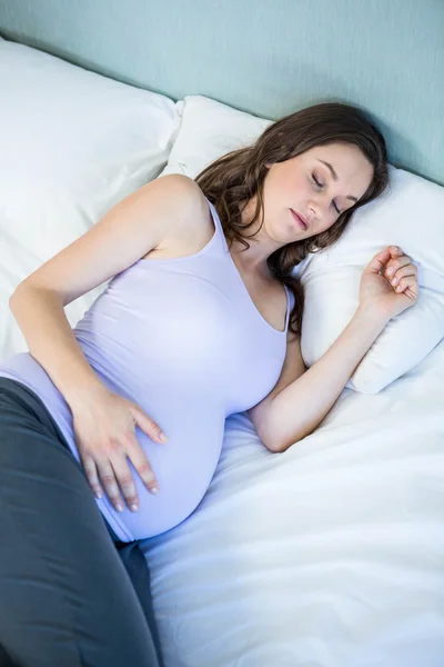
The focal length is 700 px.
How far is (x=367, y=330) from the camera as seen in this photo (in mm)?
1265

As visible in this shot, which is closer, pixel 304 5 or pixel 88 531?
pixel 88 531

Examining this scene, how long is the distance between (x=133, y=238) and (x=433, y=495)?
64 cm

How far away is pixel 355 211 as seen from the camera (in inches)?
55.0

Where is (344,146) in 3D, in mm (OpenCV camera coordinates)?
(228, -347, 1292)

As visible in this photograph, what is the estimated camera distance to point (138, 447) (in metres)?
1.07

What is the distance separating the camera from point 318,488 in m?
1.13

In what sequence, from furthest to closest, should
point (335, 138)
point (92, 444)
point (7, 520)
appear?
point (335, 138) → point (92, 444) → point (7, 520)

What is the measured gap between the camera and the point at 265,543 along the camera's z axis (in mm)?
1069

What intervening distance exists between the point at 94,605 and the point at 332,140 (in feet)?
2.93

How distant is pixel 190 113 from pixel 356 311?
0.67 metres

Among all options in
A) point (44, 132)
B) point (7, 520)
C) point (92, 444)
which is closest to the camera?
point (7, 520)

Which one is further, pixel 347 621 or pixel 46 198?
pixel 46 198

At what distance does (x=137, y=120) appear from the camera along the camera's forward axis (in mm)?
1646

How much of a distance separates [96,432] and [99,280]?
28 cm

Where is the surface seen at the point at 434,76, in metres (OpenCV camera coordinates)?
(0.40, -0.48, 1.30)

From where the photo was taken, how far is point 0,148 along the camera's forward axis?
1.57 m

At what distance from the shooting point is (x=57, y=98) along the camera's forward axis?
1646 millimetres

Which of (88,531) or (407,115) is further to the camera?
(407,115)

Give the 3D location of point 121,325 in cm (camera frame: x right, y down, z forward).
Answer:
(-17, -1, 119)

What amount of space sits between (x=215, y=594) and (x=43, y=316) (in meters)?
0.50

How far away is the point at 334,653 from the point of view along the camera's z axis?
93 cm

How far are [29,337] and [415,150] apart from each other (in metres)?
0.84
